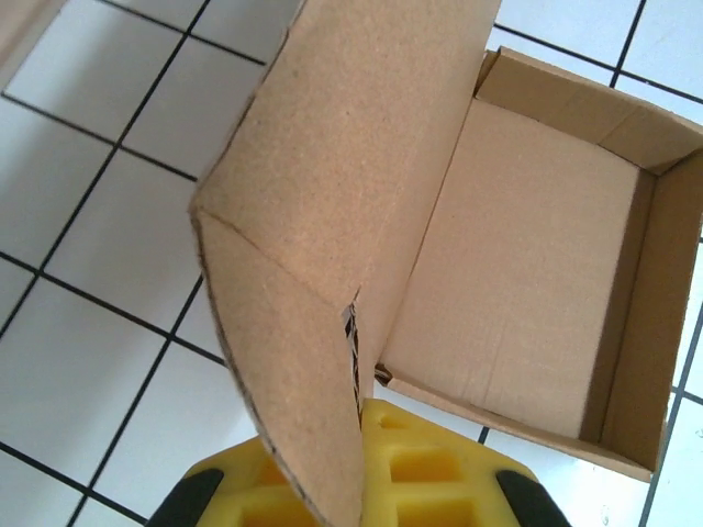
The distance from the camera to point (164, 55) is 0.317 meters.
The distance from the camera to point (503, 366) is 0.259 meters.
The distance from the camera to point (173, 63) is 0.316 meters.
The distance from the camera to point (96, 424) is 0.262 meters.
